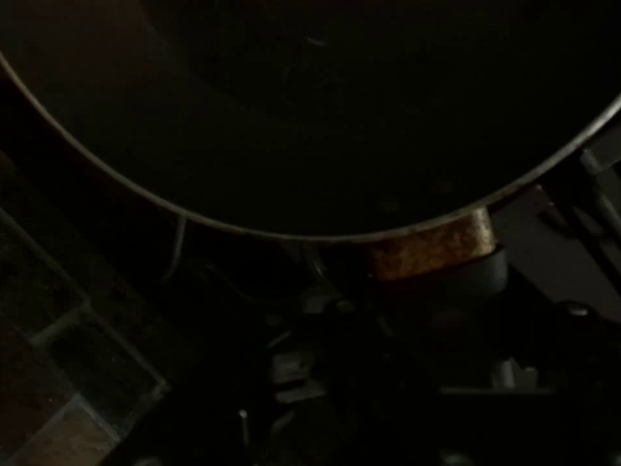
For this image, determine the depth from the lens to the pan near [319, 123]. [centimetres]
Close to 15.6 centimetres.
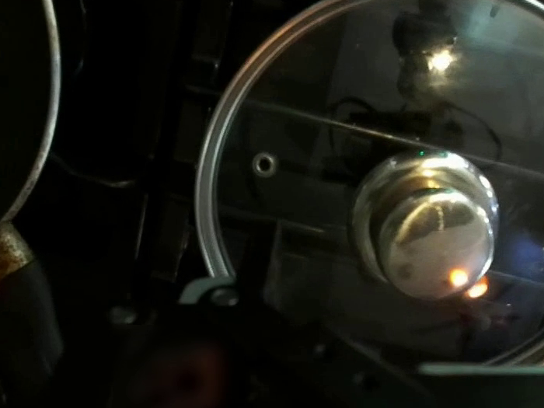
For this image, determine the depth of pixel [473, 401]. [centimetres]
Close to 8.7 centimetres.
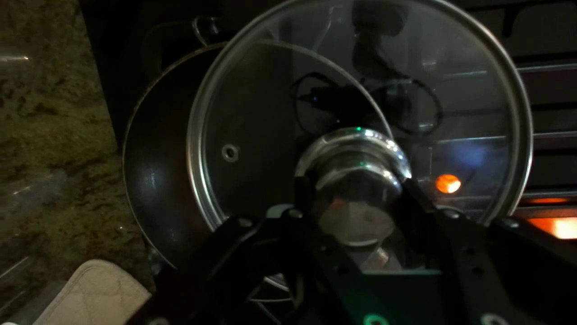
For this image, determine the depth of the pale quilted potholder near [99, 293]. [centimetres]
Close to 40.1 centimetres.
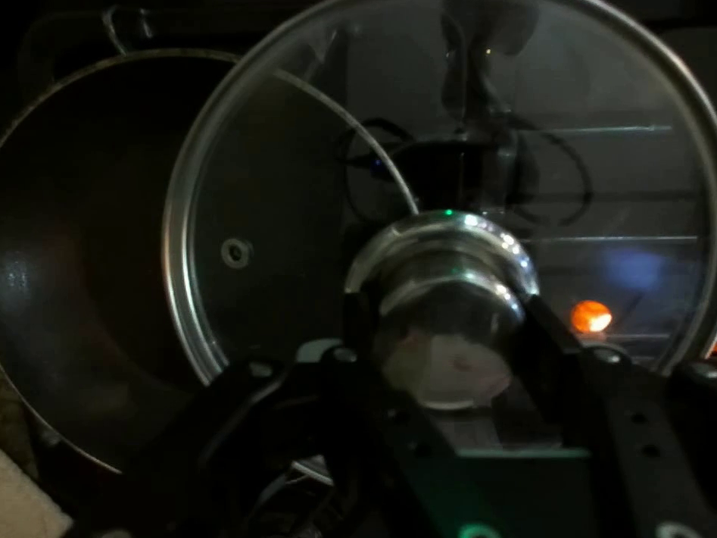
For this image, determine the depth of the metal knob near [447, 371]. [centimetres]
Close to 15.4 centimetres.
